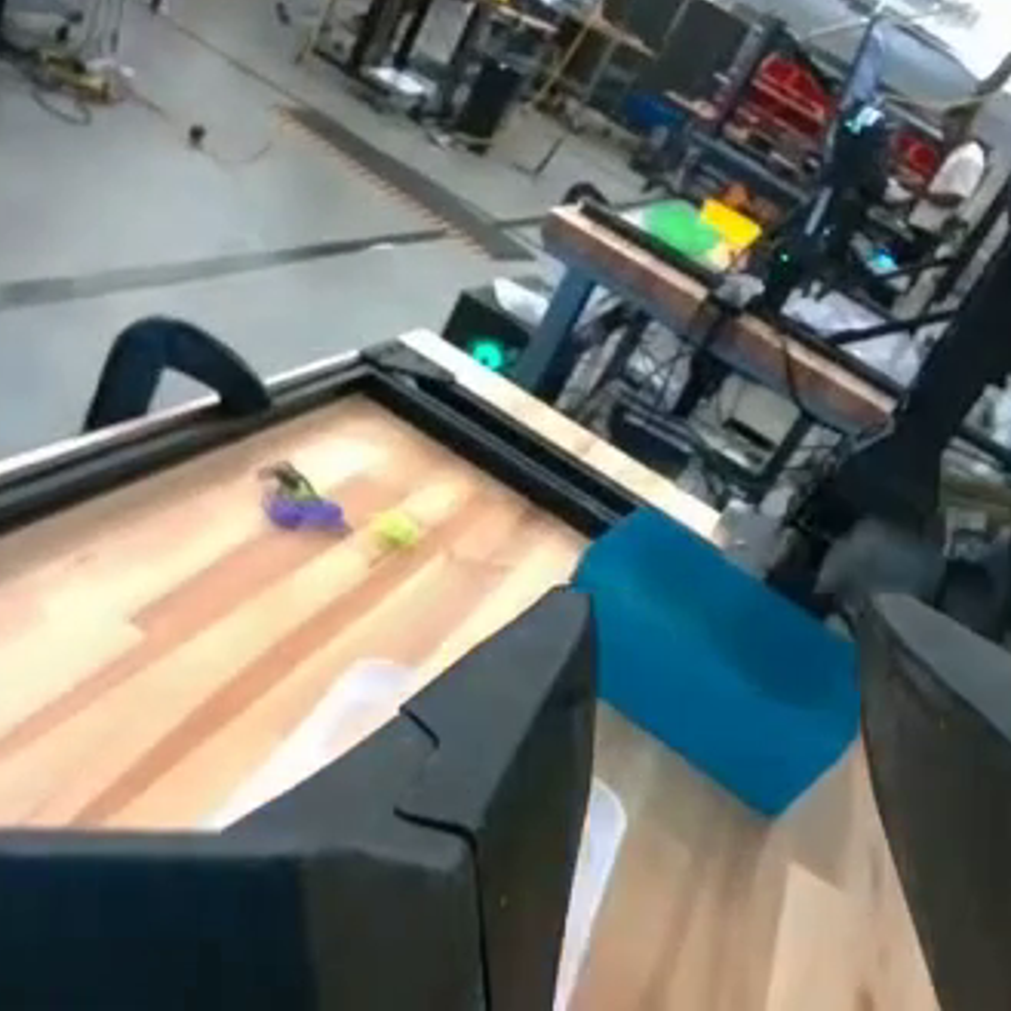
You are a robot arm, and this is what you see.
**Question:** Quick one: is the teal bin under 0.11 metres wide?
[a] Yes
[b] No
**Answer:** [b] No

